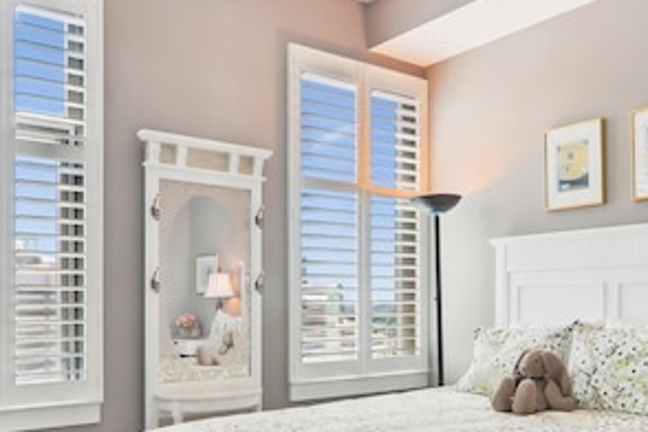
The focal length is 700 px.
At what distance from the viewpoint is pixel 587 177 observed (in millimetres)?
3742

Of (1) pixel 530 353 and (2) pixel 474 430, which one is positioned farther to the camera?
(1) pixel 530 353

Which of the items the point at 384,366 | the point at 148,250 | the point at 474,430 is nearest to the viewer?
the point at 474,430

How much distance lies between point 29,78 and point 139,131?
0.52 meters

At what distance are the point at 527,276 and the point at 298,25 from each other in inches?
81.4

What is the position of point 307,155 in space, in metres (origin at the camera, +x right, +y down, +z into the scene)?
(-0.07, -0.36, 4.46)

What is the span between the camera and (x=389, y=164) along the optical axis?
15.7 feet

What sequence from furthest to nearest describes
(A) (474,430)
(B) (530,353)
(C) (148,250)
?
(C) (148,250) > (B) (530,353) > (A) (474,430)

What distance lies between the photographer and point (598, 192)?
366cm

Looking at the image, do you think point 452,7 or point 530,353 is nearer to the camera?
point 530,353

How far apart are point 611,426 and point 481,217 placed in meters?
2.20

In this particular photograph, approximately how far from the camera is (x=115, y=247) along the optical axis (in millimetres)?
3799

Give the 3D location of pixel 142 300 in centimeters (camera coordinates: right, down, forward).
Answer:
(-91, 45, 382)

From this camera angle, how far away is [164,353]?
3.79m

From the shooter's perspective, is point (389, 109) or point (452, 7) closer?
point (452, 7)

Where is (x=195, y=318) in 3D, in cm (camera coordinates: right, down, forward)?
(-67, 56, 391)

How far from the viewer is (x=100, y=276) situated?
3683 millimetres

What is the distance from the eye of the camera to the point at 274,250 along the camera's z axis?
14.0 ft

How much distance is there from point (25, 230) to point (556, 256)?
265cm

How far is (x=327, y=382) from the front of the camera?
4.30m

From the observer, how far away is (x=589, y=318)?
3.49 meters

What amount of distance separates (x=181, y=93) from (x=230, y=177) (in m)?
0.50

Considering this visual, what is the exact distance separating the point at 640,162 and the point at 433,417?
1772mm
